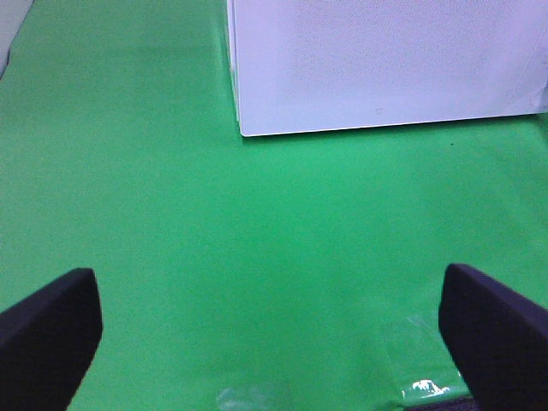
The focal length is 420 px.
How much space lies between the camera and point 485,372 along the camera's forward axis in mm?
101

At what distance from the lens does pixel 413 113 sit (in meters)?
0.548

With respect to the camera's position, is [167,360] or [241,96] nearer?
[167,360]

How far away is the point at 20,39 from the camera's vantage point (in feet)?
2.447

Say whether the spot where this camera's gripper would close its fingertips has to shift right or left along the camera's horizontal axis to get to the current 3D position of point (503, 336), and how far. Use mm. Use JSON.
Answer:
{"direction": "right", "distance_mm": 51}

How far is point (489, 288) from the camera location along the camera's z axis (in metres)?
0.101

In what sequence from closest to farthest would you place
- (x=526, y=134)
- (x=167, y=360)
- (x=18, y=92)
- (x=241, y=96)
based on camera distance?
1. (x=167, y=360)
2. (x=241, y=96)
3. (x=526, y=134)
4. (x=18, y=92)

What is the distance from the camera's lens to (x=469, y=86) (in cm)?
52.9

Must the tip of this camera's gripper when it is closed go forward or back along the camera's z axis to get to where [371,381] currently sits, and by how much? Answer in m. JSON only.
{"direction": "forward", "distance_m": 0.231}

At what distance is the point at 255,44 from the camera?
1.435 feet

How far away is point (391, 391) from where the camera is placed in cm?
34.7

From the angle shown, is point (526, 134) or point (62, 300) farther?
point (526, 134)

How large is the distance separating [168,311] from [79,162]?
249 mm

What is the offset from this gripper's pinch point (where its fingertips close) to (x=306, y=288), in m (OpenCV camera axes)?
(0.033, 0.067, 0.290)

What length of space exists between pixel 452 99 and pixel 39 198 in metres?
0.515

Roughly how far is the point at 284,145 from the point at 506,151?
28.1 centimetres

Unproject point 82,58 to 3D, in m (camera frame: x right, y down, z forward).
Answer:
(-0.313, -0.211, 0.702)

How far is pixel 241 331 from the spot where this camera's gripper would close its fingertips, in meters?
0.279

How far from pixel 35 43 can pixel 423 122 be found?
656 millimetres

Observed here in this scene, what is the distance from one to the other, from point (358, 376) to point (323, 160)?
0.262 m

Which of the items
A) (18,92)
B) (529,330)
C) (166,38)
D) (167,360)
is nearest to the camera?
(529,330)

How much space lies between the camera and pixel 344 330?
0.382 metres

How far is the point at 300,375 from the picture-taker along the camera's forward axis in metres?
0.355

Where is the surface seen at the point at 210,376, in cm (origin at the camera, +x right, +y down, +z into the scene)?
(-5.2, 15.8, 35.4)

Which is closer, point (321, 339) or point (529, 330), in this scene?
point (529, 330)

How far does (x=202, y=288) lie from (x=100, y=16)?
0.631 metres

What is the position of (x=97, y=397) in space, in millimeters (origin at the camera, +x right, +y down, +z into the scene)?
(-141, 170, 344)
